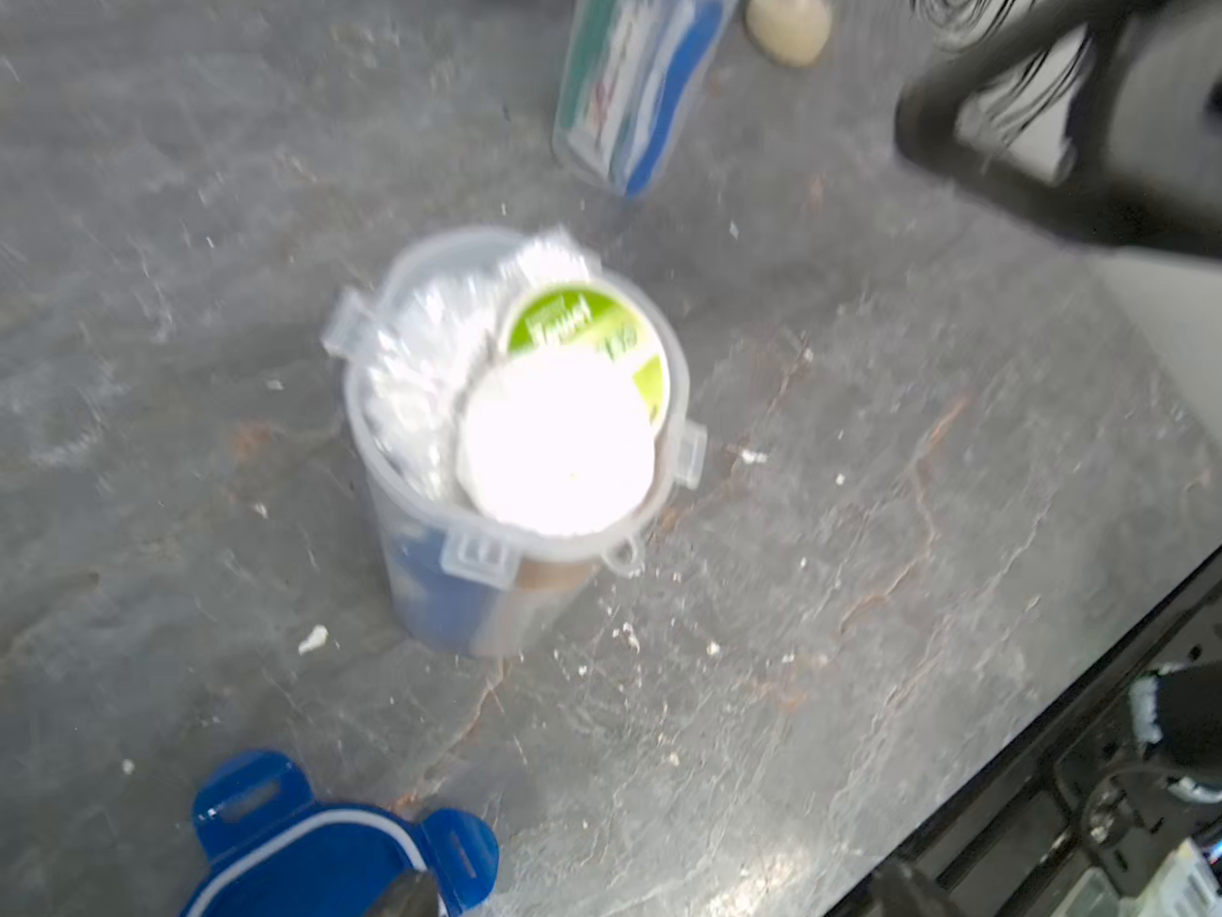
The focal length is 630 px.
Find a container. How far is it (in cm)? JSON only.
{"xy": [651, 10], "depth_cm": 28.3}
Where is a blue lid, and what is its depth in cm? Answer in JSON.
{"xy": [306, 861], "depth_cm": 21.1}
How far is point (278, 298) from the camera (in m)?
0.28
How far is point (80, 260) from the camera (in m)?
0.26
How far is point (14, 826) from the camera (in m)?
0.19
